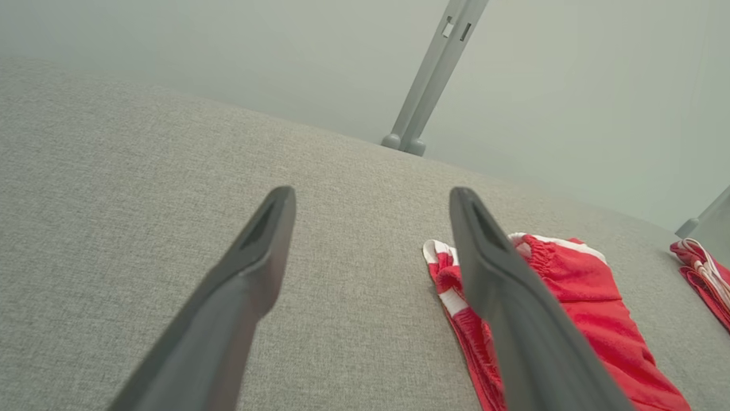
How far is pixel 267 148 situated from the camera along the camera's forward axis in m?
0.367

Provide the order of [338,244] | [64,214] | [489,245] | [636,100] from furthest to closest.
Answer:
[636,100], [338,244], [64,214], [489,245]

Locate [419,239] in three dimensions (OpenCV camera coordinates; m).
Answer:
(0.047, 0.029, 0.335)

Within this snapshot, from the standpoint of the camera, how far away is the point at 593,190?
0.999 meters

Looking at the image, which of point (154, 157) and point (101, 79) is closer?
point (154, 157)

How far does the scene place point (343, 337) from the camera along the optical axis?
0.240 meters

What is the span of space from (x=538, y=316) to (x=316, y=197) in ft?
0.881

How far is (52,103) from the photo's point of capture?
30.9 cm

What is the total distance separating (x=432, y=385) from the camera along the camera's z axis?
23.7cm

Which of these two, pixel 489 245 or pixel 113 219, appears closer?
pixel 489 245

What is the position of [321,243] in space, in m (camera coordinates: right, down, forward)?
(-0.032, 0.028, 0.290)

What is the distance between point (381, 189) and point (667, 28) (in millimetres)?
776

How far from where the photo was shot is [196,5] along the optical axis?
0.596 m

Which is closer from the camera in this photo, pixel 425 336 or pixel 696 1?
pixel 425 336

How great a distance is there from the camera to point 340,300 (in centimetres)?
25.9

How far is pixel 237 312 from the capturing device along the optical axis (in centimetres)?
7.5

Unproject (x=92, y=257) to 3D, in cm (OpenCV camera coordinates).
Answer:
(-15.5, 3.0, 21.8)

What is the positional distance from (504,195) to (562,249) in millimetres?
179

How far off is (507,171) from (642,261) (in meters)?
0.473

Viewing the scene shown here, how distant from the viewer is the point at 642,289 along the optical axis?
1.345 ft

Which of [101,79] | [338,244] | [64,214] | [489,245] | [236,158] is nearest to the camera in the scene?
[489,245]

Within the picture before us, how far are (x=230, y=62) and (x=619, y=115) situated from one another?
2.757 feet

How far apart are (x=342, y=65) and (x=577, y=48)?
0.470 meters
